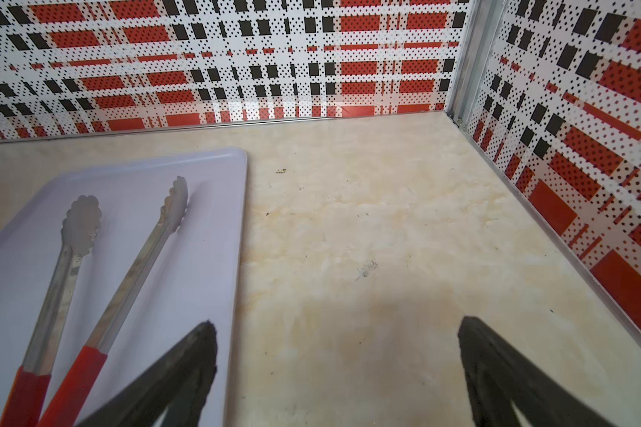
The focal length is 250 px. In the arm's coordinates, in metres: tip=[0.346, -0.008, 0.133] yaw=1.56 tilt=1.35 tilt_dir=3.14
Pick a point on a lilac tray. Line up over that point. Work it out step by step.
Lilac tray: at (206, 230)
Spot straight below the gripper: (341, 423)
Offset right in the picture ≈ -0.148 m
Offset up in the picture ≈ 0.156 m
Picture right, in the arm's axes = (cos(yaw), sin(yaw)) = (cos(1.56), sin(1.56)) = (0.011, 1.000)
Picture up, in the arm's axes = (-sin(yaw), cos(yaw)) = (-1.000, 0.011)
Move = offset right × picture right + offset up × picture up = -0.148 × (0.011, 1.000) + 0.156 × (-1.000, 0.011) = (-0.158, -0.146) m
Target = tip + move = (0.346, -0.008) + (-0.158, -0.146) = (0.188, -0.154) m
Length of the move = √((-0.158)² + (-0.146)²) = 0.215 m
Lined up before the move (within 0.02 m)? 0.215 ≥ 0.02, so no
